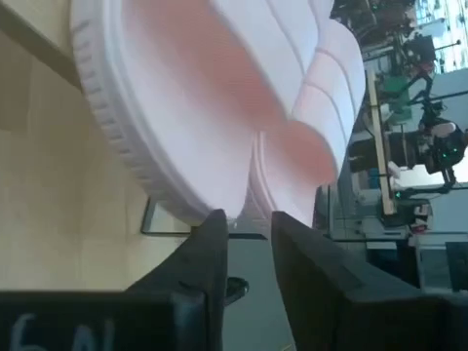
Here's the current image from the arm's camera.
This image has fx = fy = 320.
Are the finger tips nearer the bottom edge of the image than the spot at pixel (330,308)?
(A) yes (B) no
(B) no
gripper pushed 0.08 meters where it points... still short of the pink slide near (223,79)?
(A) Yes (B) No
(B) No
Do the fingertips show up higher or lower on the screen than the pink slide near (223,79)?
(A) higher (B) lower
(B) lower
